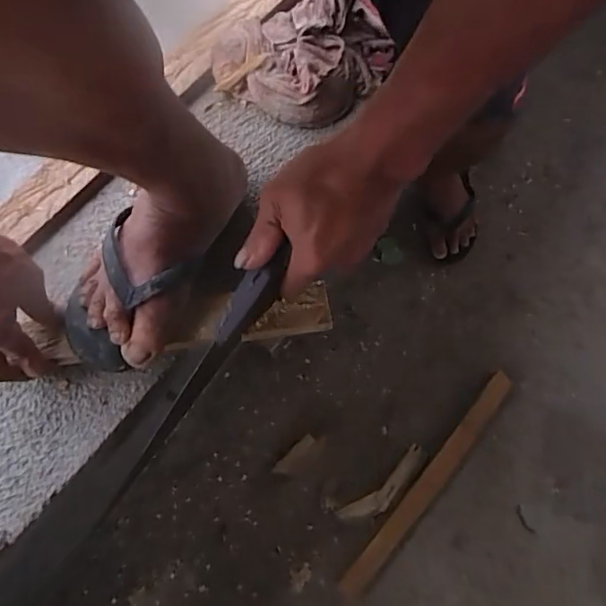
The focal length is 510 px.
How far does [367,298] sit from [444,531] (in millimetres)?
433

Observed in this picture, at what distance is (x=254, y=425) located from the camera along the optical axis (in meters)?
0.92

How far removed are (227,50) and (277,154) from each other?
13.7 cm

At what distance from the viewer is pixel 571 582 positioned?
2.665ft

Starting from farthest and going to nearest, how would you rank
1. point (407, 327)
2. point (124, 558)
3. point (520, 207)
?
point (520, 207) > point (407, 327) > point (124, 558)

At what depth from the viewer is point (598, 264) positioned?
1.04m

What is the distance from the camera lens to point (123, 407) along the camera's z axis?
45.8 cm

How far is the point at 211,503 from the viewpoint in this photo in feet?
2.86

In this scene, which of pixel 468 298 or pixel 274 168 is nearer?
pixel 274 168

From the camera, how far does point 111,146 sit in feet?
1.02

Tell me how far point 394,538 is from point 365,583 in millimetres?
84

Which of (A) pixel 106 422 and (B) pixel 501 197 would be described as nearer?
(A) pixel 106 422

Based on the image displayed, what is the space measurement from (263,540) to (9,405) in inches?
20.93

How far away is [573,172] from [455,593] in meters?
0.88

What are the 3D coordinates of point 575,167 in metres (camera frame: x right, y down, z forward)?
(0.599, -0.299, 1.128)

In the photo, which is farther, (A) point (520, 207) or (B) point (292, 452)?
(A) point (520, 207)

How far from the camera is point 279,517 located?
0.86 m

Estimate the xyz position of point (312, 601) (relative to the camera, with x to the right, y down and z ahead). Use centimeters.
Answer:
(1.5, 47.2, 80.8)

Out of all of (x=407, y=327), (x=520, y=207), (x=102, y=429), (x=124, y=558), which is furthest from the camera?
(x=520, y=207)

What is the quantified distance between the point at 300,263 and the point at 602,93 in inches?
48.36

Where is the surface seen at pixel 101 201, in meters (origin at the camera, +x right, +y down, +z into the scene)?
(-0.209, -0.106, 0.531)

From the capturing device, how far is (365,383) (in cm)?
94.1

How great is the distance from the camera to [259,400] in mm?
934
